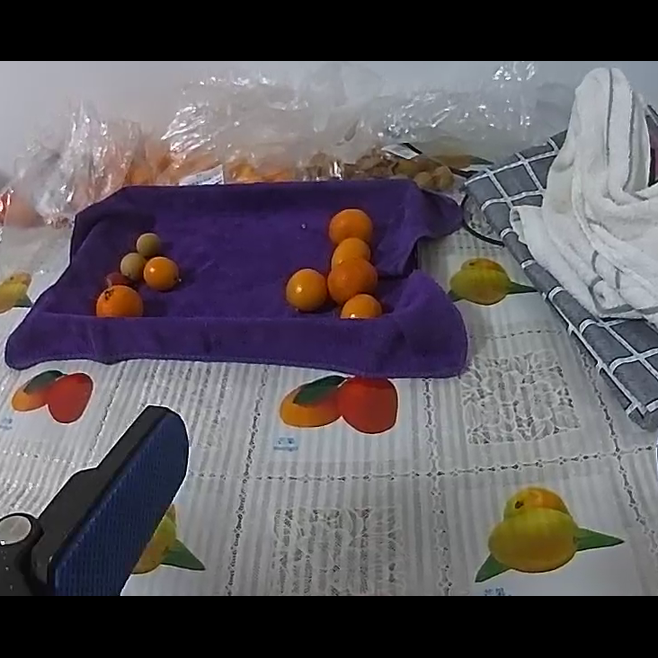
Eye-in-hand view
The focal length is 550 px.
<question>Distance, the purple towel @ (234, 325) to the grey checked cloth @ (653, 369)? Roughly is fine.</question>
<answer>Around 303 millimeters</answer>
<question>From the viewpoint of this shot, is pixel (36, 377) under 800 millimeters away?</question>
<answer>Yes</answer>
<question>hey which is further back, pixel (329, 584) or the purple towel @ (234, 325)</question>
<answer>The purple towel @ (234, 325)</answer>
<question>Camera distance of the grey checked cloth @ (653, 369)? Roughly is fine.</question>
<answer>Around 332 millimeters</answer>
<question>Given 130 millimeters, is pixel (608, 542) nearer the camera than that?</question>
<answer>No</answer>
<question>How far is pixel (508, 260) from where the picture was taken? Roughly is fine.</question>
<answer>Around 485 millimeters</answer>
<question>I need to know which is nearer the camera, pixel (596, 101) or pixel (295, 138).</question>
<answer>Pixel (596, 101)</answer>
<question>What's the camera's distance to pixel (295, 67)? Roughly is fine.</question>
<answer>Around 597 millimeters</answer>
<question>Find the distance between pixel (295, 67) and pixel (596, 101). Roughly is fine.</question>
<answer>Around 351 millimeters</answer>
